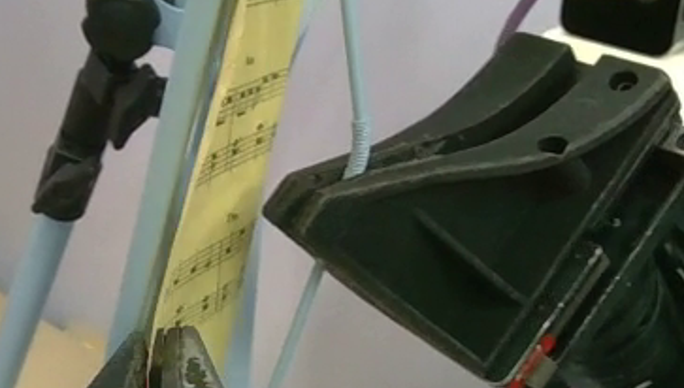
* **depth at the surface at 630,324:** 30 centimeters
* **the surface at 519,294 camera depth:** 24 centimeters
* **distance between the surface at 462,66 and the surface at 594,300:** 46 centimeters
